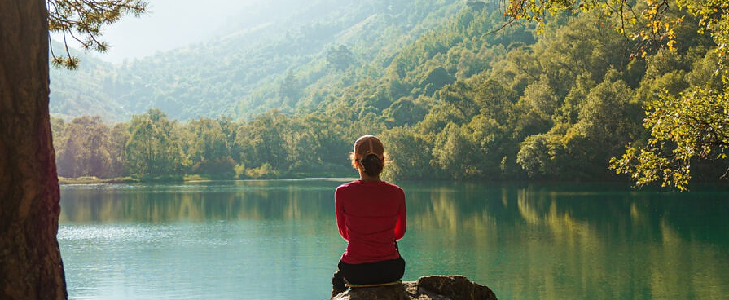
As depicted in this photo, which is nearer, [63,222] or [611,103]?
[63,222]

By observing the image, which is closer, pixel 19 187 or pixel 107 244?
pixel 19 187

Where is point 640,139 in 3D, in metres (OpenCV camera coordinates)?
(19.01, -0.70, 47.50)

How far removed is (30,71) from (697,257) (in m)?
18.2

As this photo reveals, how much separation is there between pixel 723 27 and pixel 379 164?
9.72 m

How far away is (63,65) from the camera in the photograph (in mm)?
6743

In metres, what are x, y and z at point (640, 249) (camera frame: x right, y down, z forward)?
(7.81, 2.82, 19.55)

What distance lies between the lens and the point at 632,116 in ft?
164

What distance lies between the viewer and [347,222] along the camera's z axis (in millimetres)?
4280

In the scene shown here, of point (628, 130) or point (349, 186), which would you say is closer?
point (349, 186)

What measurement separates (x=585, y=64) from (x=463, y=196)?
2390 cm

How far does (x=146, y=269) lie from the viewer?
1910 centimetres

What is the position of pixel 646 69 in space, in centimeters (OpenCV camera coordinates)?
(2227, -634, 5447)

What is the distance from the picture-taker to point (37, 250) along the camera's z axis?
302 centimetres

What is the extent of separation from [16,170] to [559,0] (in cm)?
682

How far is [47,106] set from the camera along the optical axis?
314cm

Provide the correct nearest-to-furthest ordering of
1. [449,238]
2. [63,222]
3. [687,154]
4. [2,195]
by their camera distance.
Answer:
1. [2,195]
2. [687,154]
3. [449,238]
4. [63,222]

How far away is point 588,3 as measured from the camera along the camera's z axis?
838cm

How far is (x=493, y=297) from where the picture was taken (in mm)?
4722

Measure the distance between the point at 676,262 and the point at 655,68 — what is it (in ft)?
117

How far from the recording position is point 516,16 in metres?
7.81

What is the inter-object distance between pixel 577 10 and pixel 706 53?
136ft

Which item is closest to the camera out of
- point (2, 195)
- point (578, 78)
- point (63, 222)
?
point (2, 195)
